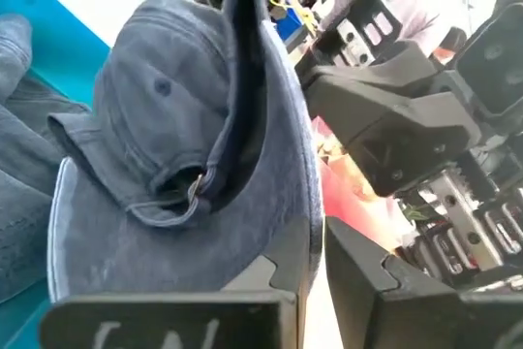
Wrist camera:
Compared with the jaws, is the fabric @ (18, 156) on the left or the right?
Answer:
Left
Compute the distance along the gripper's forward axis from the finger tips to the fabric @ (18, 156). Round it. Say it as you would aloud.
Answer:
Four inches
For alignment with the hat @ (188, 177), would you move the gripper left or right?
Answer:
Left
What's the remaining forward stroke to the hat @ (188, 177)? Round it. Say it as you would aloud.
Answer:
Two inches
